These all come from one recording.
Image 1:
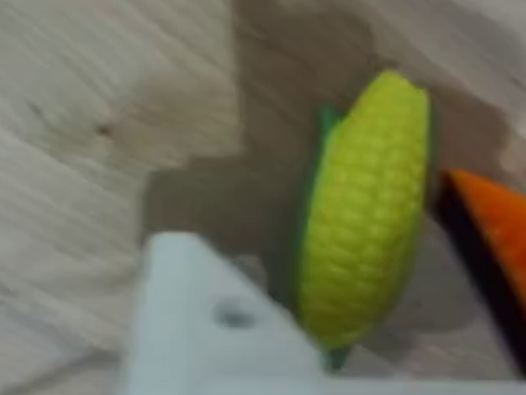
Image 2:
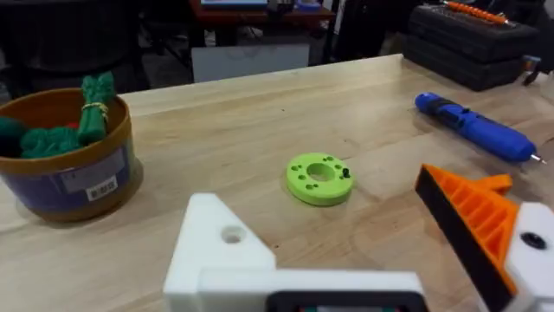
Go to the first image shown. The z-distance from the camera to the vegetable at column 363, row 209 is 17 cm.
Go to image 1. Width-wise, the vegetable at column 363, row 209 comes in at 3 cm.
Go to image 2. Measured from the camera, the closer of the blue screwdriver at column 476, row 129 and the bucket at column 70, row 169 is the bucket.
